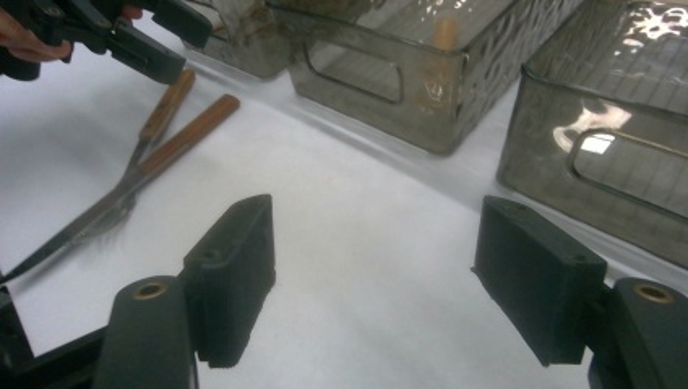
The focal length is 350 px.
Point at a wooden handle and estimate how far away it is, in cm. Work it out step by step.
Location: (226, 106)
Edges: (144, 172), (236, 97)
Size in the image = √((236 - 144)² + (172 - 97)²) = 119 px
Real size ≈ 9.5 cm
Depth = focal length × real size / size in the image = 350 × 9.5 / 119 = 27.9 cm
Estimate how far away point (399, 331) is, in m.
0.170
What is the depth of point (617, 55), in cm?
26.9
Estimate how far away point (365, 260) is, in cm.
19.6
